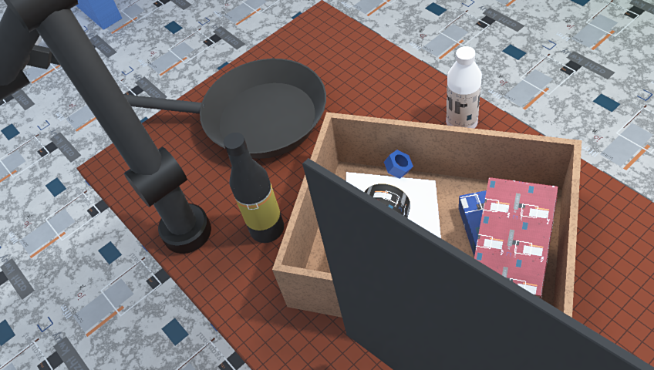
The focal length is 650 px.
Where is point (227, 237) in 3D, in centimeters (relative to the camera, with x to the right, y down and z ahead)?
(-16.8, 8.9, 110.4)

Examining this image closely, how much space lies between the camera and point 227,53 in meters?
2.57

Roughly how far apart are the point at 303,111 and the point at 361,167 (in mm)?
180

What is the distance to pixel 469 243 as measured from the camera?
1034 mm

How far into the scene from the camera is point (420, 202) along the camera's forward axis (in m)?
1.04

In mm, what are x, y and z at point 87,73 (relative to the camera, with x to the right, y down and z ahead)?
(-312, -145, 850)

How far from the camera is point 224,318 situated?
1.02 m

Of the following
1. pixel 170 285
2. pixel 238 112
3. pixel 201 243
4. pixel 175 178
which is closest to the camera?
pixel 175 178

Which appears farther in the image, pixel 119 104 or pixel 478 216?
pixel 478 216

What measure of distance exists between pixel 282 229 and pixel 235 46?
164.8 centimetres

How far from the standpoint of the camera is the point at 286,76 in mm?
1291

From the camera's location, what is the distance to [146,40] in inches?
105.70

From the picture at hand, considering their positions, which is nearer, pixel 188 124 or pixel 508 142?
pixel 508 142

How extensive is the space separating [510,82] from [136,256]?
139.6cm

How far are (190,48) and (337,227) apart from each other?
2.15 metres

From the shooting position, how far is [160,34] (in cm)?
269.7

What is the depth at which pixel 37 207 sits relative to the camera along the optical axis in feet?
7.32
